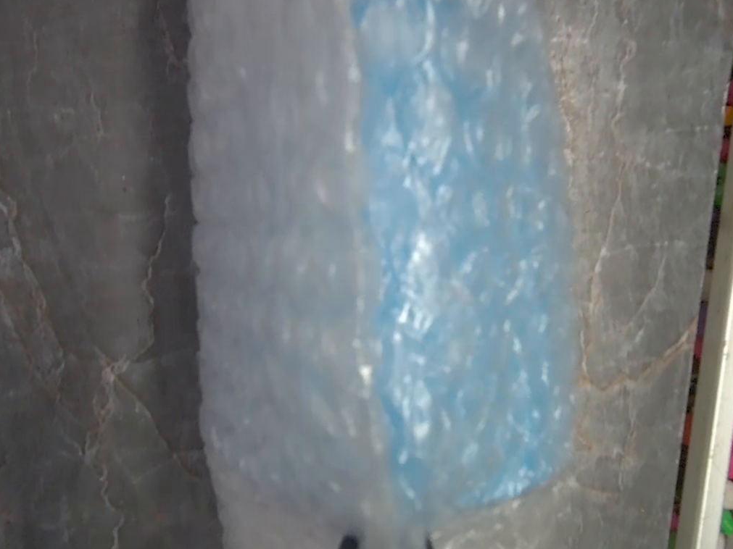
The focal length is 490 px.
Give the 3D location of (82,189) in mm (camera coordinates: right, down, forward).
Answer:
(-93, -26, 163)

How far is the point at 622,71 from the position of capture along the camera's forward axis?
0.172m

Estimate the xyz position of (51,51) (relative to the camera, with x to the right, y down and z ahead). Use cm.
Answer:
(-10.2, -6.8, 16.1)

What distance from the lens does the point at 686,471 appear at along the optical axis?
184mm

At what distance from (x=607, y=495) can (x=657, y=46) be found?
6.01 inches

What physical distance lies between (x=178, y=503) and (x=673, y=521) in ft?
0.602

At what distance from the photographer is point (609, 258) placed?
0.174 metres

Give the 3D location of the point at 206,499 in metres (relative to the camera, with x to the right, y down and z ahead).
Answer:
(-0.055, 0.073, 0.168)

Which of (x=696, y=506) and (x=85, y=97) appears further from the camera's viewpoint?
(x=696, y=506)

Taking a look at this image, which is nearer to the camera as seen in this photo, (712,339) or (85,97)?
(85,97)

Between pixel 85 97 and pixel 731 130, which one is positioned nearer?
pixel 85 97

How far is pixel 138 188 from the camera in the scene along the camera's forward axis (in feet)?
0.537

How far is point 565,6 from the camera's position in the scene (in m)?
0.170

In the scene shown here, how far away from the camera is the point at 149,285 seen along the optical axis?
165 millimetres

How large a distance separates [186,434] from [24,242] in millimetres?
79

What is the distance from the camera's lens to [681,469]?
184 millimetres

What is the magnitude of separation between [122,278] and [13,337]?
0.040 metres

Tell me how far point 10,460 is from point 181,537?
2.41 inches

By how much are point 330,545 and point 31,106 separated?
15.8 cm

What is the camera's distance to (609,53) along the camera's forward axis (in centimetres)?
17.2

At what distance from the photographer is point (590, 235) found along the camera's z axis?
0.173 m
